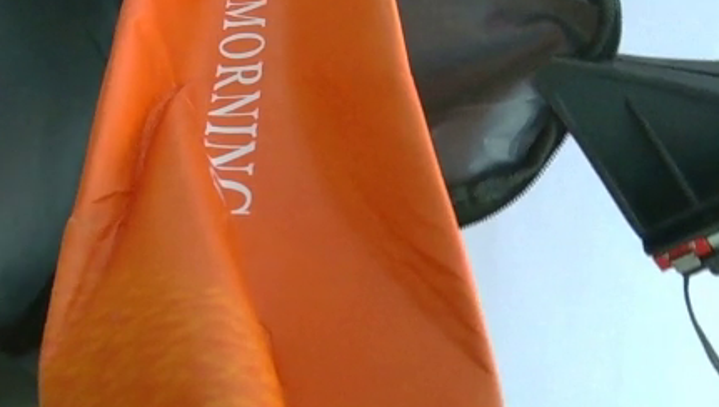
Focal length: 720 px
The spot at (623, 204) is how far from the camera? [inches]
About 11.8 inches from the camera.

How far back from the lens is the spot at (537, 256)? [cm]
83.9 centimetres.

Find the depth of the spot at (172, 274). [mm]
Its depth is about 79 millimetres.

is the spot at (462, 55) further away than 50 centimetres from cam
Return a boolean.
false

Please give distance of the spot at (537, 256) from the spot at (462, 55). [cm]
Straight line: 57.9 centimetres.

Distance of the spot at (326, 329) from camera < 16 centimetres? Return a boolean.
true

